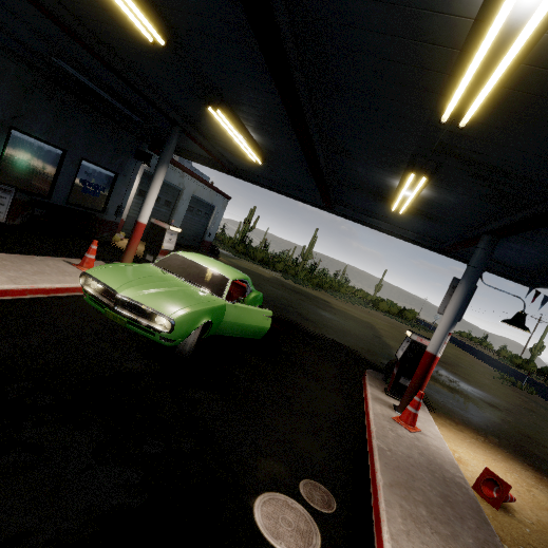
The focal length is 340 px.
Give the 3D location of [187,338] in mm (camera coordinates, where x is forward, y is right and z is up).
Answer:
(5244, -1381, -1012)

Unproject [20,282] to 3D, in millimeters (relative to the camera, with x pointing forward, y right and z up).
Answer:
(5229, -4118, -135)

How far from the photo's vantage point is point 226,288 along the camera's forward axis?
661cm

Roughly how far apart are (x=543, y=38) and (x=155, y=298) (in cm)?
488

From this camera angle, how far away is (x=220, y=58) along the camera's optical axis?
14.4 ft

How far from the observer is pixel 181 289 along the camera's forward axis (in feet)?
19.2

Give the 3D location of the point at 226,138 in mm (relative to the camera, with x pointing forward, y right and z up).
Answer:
(8359, -1213, 3368)

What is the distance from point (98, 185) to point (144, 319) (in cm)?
868

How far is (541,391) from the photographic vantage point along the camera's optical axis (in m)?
25.9

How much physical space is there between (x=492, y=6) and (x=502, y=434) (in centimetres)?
1031

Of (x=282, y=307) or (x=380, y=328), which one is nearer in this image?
(x=282, y=307)

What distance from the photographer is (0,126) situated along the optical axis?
7857 millimetres

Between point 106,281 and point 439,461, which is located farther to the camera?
point 439,461

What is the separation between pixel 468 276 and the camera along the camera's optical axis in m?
6.77

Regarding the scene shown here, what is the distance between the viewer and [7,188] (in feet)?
26.8

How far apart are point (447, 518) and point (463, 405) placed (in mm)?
7820

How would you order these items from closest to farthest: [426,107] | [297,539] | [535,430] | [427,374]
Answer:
1. [297,539]
2. [426,107]
3. [427,374]
4. [535,430]

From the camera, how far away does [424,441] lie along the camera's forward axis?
20.0 ft

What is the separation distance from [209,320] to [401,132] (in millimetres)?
3920

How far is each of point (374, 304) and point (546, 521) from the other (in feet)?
143

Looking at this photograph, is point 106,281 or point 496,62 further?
point 106,281

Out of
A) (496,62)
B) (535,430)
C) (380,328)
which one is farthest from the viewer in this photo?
(380,328)

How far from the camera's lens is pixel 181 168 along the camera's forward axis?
1682cm
